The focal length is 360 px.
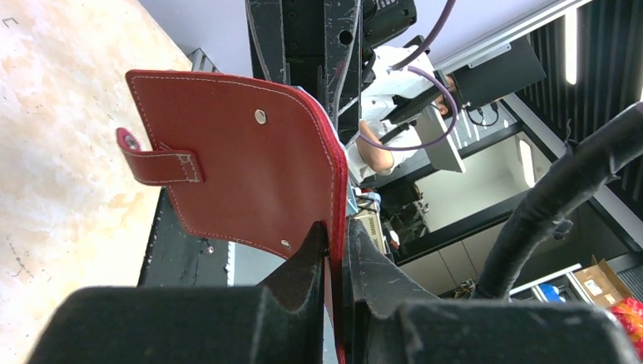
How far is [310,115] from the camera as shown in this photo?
0.411 ft

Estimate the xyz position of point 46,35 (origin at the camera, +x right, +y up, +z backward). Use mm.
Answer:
(-282, 151, -380)

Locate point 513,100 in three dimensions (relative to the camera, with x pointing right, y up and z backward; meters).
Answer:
(2.523, 1.070, -4.564)

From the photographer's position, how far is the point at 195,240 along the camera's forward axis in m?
0.441

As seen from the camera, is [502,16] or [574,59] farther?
[574,59]

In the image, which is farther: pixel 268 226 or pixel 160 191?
pixel 160 191

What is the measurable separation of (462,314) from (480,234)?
4635 mm

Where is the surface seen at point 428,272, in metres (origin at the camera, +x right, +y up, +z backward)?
(1.343, -1.133, -4.429)

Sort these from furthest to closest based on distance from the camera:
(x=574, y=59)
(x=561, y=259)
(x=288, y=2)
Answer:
(x=561, y=259)
(x=574, y=59)
(x=288, y=2)

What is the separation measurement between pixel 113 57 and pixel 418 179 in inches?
192.24

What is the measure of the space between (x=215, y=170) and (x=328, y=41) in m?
0.098

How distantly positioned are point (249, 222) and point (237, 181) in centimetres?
2.5

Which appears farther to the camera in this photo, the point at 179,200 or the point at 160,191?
the point at 160,191

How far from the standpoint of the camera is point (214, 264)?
0.449 meters

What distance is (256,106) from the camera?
0.150m

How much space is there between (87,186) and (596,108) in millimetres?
4189

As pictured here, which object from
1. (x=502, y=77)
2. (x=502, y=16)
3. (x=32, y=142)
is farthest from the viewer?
(x=502, y=77)

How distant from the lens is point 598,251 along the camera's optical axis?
11.299ft

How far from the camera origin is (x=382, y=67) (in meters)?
0.433

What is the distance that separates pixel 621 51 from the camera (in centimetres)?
265.1

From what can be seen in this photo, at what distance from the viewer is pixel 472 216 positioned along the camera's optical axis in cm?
438.9

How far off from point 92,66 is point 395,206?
5.333 metres

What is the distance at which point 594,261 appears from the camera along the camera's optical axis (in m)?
3.409
